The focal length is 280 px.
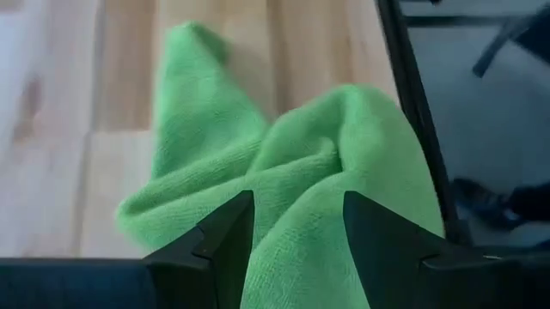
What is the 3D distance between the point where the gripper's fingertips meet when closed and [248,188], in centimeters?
4.2

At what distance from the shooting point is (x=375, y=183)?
13.7cm

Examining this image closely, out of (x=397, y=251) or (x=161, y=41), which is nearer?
(x=397, y=251)

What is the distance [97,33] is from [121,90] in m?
0.055

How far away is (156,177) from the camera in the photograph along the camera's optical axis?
0.524 ft

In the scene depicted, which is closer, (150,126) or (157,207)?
(157,207)

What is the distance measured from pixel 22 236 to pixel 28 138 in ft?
0.209

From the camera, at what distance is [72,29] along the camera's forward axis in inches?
8.24

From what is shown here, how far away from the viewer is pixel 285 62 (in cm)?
21.5

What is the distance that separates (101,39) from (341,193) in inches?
8.24

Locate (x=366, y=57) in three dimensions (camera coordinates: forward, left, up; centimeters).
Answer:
(22.2, -7.2, 8.0)

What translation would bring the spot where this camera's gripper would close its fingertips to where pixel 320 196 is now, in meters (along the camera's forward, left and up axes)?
(0.022, -0.010, 0.001)

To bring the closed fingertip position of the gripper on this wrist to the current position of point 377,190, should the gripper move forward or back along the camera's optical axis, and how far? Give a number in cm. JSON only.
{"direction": "forward", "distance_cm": 2.7}

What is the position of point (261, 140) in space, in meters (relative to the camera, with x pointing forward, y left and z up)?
(0.161, 0.009, 0.010)

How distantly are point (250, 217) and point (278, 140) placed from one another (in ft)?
0.233

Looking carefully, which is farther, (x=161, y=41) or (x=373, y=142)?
(x=161, y=41)

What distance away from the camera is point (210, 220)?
7.7 cm

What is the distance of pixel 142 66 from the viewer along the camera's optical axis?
0.205 meters

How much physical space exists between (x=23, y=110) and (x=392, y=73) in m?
0.268

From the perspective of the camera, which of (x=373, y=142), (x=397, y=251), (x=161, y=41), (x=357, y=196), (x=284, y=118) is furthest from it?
(x=161, y=41)

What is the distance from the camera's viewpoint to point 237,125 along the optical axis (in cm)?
16.7

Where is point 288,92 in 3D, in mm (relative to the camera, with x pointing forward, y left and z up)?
(207, -8, 48)

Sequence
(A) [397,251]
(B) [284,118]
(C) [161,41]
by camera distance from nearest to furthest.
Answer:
(A) [397,251] → (B) [284,118] → (C) [161,41]

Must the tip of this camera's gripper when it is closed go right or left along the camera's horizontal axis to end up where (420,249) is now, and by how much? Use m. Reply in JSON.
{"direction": "right", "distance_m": 0.023}

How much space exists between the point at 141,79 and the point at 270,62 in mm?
96

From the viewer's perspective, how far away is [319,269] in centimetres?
13.3

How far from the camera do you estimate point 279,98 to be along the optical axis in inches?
8.08
